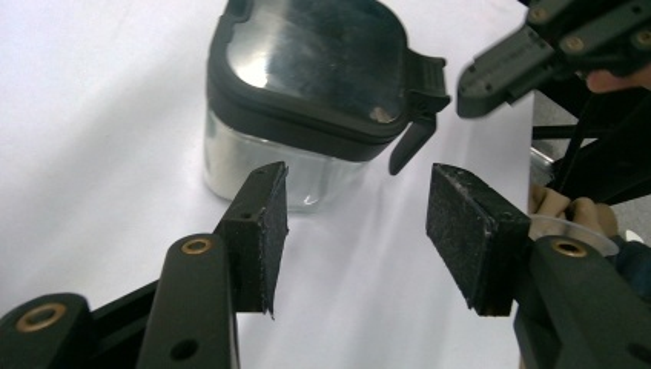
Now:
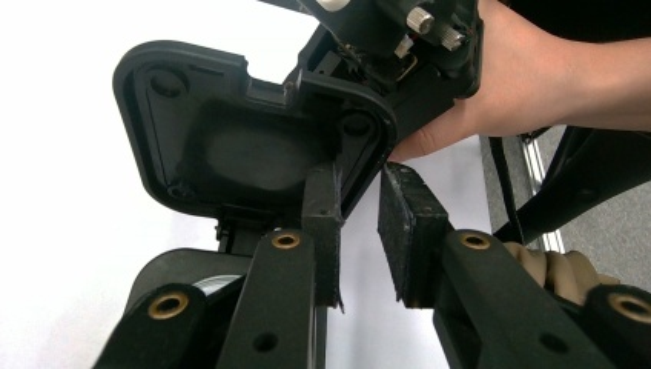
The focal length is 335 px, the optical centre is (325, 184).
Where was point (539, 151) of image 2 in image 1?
hidden
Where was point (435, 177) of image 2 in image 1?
hidden
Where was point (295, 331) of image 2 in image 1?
on the gripper
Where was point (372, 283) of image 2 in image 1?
hidden
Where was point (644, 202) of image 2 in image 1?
out of view
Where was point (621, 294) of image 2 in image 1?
on the gripper
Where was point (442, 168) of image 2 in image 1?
hidden
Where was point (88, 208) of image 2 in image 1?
out of view
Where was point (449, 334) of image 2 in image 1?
on the gripper
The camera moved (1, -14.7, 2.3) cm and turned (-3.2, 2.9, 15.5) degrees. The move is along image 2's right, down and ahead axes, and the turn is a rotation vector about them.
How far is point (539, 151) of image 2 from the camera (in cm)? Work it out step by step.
Same point in image 1: hidden, so can't triangulate
Estimated depth ≈ 137.6 cm
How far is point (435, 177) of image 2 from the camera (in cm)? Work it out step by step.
Same point in image 1: hidden, so can't triangulate
Estimated depth ≈ 28.2 cm
